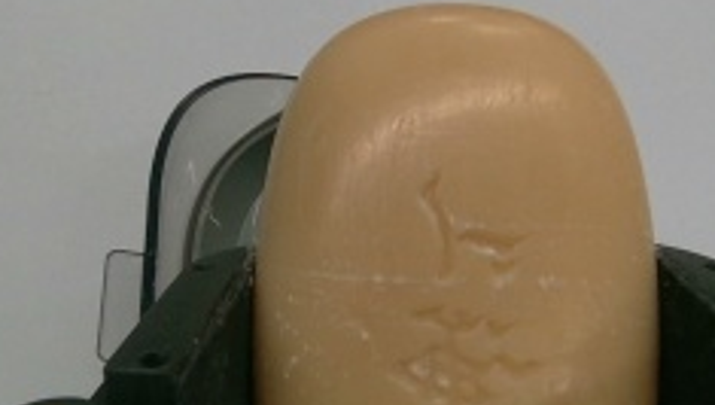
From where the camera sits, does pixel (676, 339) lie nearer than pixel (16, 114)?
yes
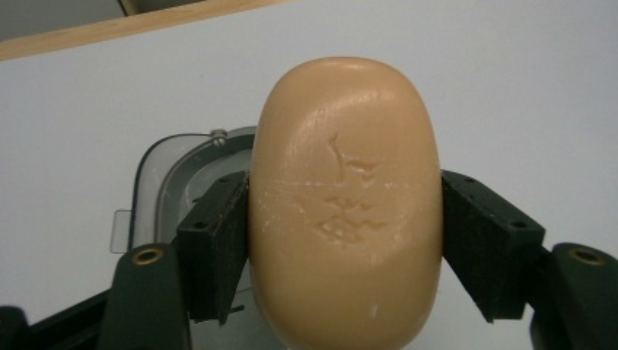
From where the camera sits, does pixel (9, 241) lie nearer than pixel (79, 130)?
yes
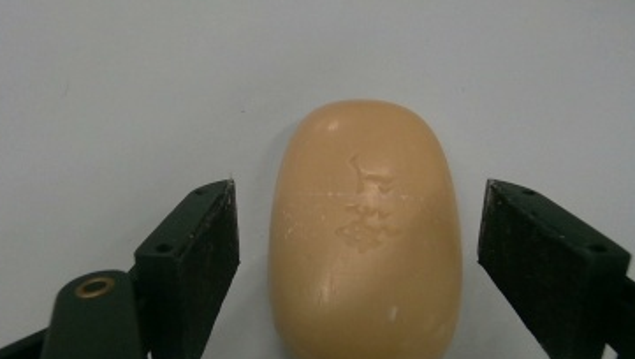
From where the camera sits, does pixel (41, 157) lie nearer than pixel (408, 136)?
no
